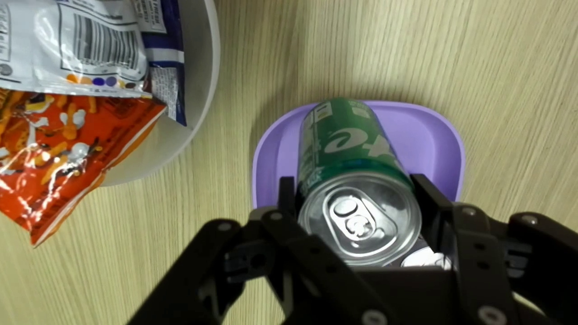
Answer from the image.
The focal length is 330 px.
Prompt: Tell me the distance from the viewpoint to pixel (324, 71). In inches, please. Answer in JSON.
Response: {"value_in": 11}

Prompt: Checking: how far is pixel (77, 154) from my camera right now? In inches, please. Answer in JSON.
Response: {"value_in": 8}

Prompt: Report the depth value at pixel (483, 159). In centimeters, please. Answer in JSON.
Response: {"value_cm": 31}

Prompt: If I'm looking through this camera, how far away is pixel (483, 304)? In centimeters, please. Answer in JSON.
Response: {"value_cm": 7}

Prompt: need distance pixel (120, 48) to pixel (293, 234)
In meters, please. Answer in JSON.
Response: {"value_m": 0.15}

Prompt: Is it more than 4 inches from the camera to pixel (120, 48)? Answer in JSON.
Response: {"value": true}

